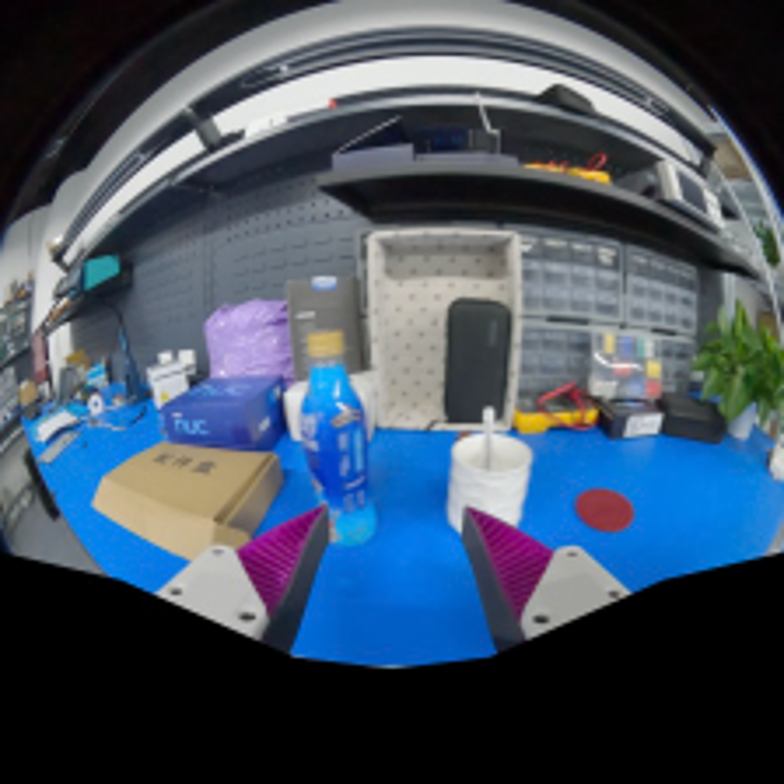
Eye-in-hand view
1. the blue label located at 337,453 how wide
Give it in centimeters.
About 5.2 centimeters, judging by the image.
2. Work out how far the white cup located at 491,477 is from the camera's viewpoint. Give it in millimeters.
Looks like 259 millimeters.
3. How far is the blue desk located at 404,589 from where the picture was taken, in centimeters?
Roughly 23.6 centimeters from the viewpoint.
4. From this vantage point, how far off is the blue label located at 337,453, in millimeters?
Somewhere near 255 millimeters.
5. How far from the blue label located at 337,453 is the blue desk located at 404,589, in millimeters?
Close to 142 millimeters.
